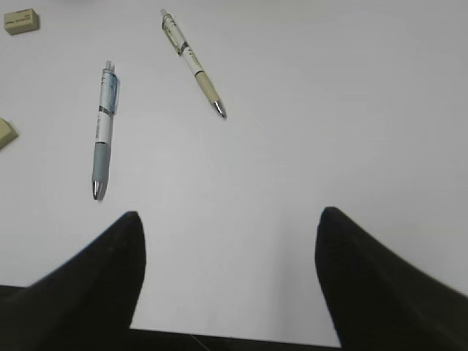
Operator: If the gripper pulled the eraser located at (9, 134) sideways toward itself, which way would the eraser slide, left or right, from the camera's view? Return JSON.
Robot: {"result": "right"}
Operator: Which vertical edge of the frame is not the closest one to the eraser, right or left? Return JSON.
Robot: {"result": "right"}
